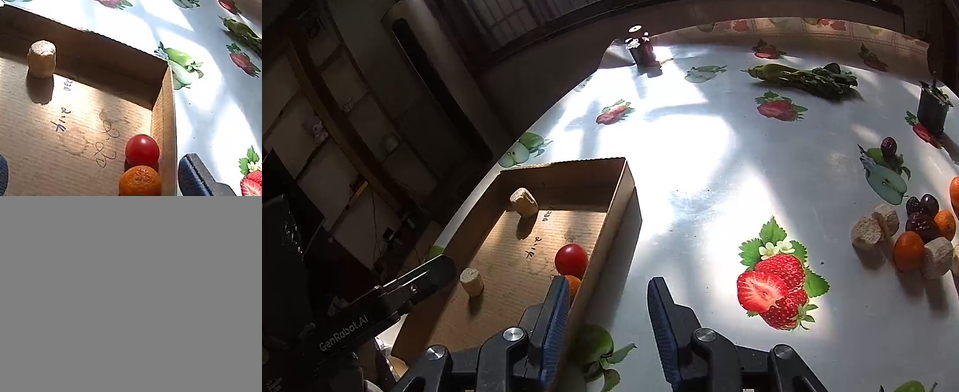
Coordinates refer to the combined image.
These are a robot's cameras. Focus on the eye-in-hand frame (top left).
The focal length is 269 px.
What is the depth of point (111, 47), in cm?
28.6
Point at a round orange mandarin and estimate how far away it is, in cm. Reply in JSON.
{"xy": [140, 186], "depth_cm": 18.8}
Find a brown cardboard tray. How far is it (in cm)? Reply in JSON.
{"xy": [165, 105], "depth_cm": 25.7}
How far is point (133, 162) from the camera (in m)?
0.217
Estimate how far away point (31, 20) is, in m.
0.281
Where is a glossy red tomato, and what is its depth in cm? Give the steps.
Location: (142, 149)
Edges: (125, 149), (160, 154)
Apparent size = √((160 − 125)² + (154 − 149)²) = 35 px
Actual size ≈ 3.0 cm
Depth = focal length × actual size / apparent size = 269 × 3.0 / 35 = 23.1 cm
